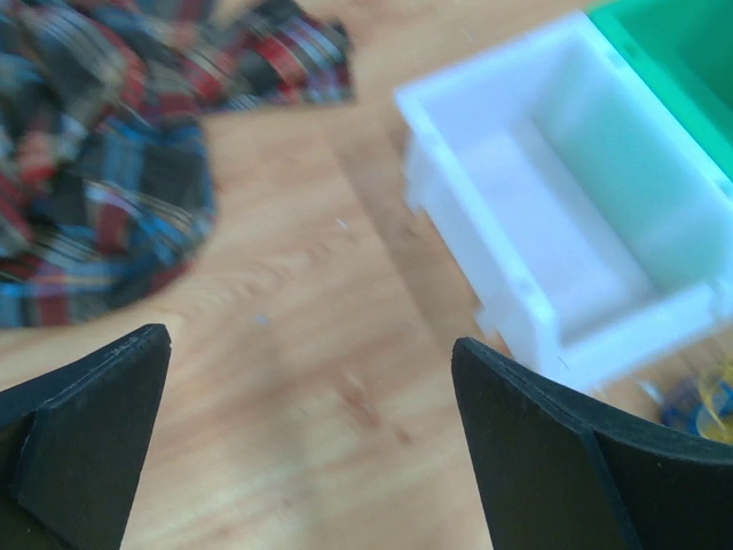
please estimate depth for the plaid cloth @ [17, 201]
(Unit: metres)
0.304

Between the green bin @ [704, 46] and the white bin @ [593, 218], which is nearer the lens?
green bin

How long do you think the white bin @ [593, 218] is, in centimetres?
18.7

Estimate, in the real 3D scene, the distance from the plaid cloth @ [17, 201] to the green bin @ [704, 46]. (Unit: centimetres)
39.6

